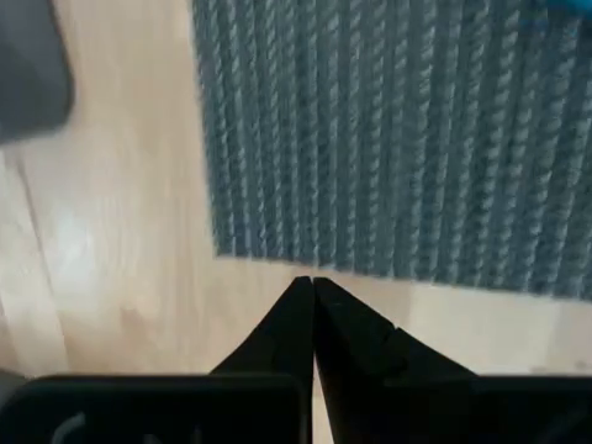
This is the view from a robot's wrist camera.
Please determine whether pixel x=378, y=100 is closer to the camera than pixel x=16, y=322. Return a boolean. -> True
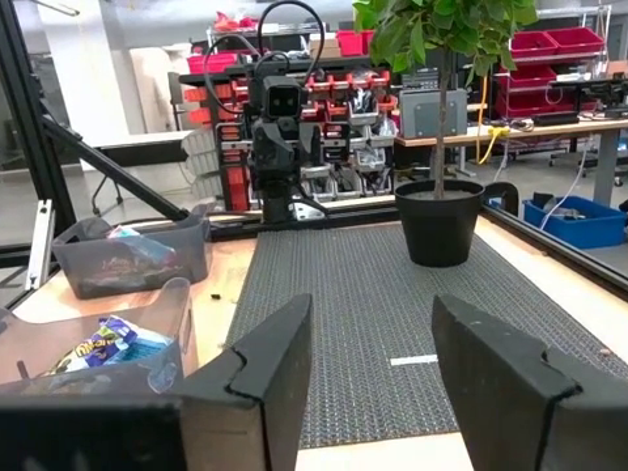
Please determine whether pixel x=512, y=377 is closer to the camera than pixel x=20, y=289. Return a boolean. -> True
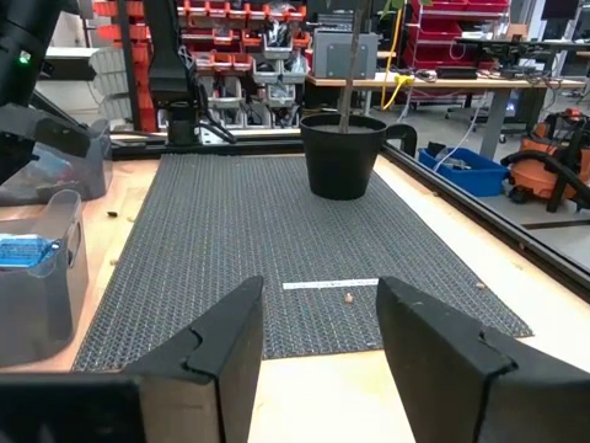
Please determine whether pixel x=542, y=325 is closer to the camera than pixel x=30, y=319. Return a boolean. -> False
